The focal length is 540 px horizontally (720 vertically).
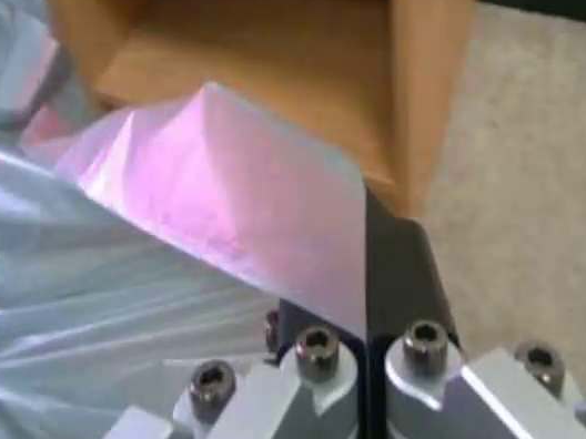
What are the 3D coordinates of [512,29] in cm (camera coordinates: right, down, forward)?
(28.2, -18.4, 66.9)

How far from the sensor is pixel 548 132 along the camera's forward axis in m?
0.59

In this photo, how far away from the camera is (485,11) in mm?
691

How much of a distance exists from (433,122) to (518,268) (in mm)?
139

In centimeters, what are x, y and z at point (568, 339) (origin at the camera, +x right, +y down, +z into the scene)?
(25.0, 8.1, 48.8)

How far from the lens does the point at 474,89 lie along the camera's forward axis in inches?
25.02

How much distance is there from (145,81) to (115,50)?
64mm

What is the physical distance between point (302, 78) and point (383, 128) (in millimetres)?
108

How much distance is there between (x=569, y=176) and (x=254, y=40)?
0.37 m

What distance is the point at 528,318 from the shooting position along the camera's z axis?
0.50 m

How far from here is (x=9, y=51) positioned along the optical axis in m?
0.71

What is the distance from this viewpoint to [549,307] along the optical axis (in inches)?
19.83

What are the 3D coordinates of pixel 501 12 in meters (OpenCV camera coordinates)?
(0.274, -0.205, 0.684)

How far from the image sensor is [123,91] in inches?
24.70

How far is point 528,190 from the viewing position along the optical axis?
56.3 centimetres

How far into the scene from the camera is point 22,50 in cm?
70.9
